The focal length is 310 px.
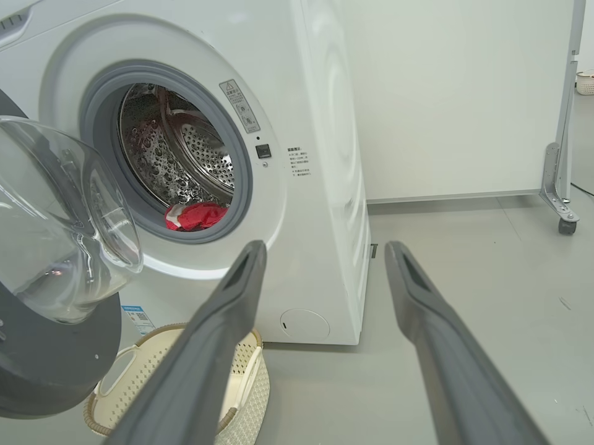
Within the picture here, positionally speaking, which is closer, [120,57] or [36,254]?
[36,254]

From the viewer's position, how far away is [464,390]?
0.059m

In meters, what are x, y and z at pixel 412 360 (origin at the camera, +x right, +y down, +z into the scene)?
(0.225, 0.269, 0.579)

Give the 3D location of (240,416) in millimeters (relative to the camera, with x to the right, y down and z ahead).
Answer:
(-81, 281, 440)

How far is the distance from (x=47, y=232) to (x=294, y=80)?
12.45 inches

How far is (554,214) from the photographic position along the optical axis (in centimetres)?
87.9

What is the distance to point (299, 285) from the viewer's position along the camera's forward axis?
21.81 inches

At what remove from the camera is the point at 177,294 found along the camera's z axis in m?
0.656

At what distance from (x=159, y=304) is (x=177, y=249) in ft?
0.545

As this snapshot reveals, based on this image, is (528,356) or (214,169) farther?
(214,169)

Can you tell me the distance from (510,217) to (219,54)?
0.962 metres

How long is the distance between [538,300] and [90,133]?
0.947 meters

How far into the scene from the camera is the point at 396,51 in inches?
31.44

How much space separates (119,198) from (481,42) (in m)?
0.884

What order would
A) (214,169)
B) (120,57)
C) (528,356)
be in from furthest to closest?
(214,169), (528,356), (120,57)

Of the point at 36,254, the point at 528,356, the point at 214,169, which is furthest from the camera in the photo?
the point at 214,169

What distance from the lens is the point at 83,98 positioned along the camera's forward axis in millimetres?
490

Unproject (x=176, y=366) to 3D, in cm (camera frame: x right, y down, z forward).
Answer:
(-2.4, 2.9, 6.3)

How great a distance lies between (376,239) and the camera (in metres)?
0.978

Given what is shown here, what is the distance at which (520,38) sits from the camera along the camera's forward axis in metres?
0.699

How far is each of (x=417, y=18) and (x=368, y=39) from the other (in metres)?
0.130

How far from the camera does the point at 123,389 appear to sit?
0.549 meters

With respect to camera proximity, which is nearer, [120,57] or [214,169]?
[120,57]
